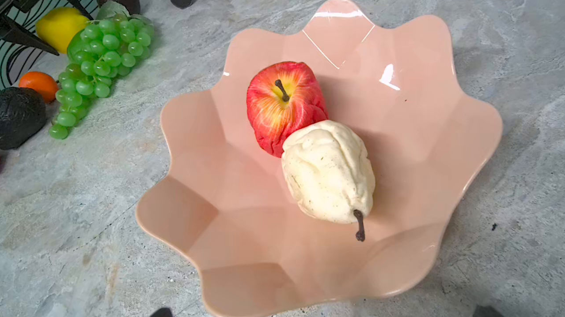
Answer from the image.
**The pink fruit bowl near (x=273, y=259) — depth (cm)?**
Depth: 20 cm.

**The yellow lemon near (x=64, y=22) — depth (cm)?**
Depth: 46 cm.

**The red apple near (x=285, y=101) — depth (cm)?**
Depth: 22 cm.

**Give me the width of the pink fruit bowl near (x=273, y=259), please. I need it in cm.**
About 22 cm, judging by the image.

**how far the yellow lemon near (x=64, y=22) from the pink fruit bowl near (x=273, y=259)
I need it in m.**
Looks like 0.51 m.

